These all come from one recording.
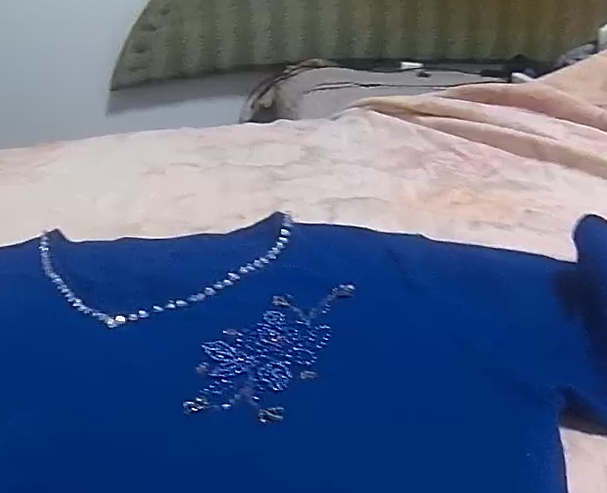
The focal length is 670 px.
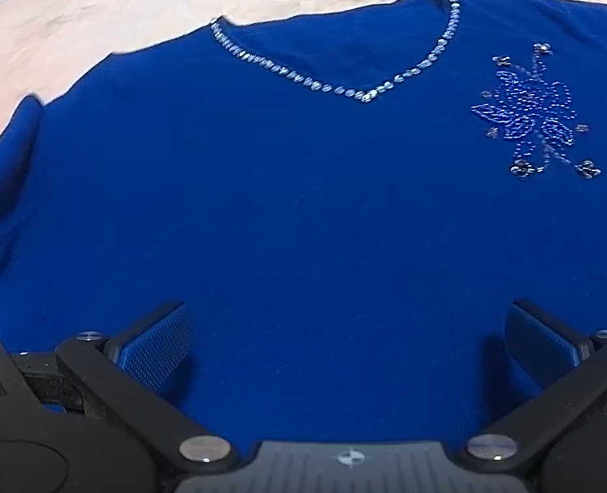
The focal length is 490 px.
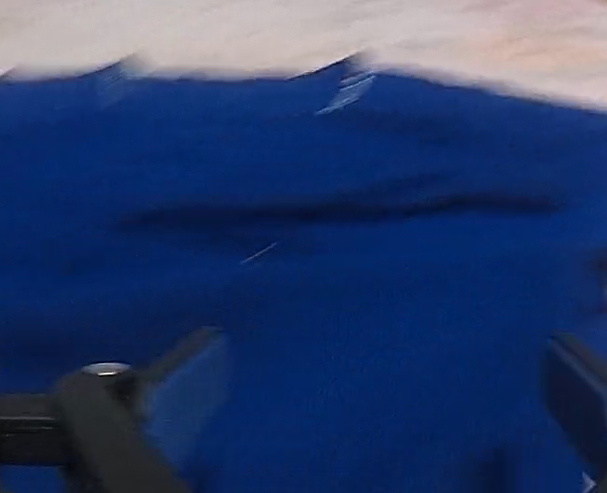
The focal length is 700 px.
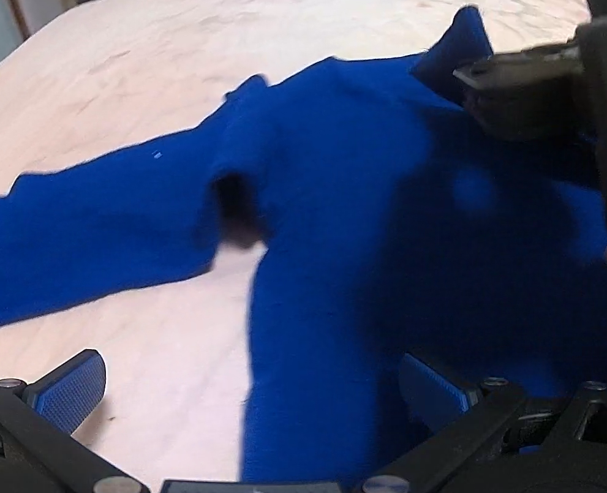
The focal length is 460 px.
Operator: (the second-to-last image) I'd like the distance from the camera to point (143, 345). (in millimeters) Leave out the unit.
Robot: 243
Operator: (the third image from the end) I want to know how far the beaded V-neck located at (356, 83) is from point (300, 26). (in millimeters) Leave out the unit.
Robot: 89
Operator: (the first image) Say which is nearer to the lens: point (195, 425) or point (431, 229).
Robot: point (195, 425)
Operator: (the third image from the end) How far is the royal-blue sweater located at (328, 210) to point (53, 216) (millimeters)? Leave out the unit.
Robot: 151
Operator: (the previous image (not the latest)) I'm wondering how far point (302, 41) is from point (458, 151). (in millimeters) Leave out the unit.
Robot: 219
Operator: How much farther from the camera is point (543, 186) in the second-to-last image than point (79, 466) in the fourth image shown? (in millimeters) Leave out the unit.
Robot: 244
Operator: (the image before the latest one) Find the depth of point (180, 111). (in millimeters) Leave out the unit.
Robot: 418
